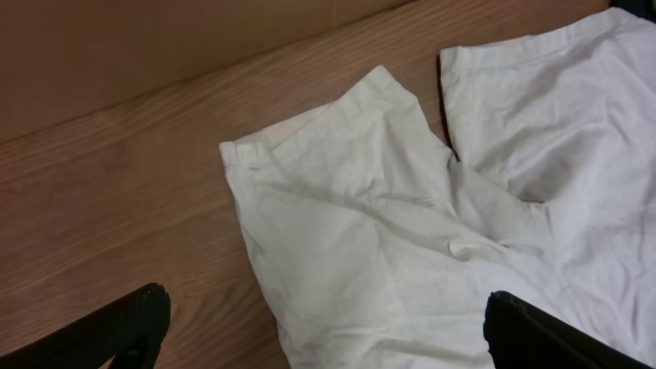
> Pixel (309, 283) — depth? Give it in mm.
376 millimeters
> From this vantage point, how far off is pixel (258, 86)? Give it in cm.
41.5 centimeters
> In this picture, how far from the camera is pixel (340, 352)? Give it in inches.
14.3 inches
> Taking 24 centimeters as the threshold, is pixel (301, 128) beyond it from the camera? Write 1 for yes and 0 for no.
1
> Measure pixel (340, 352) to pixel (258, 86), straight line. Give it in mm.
327 millimeters
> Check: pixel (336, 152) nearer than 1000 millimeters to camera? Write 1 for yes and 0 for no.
1
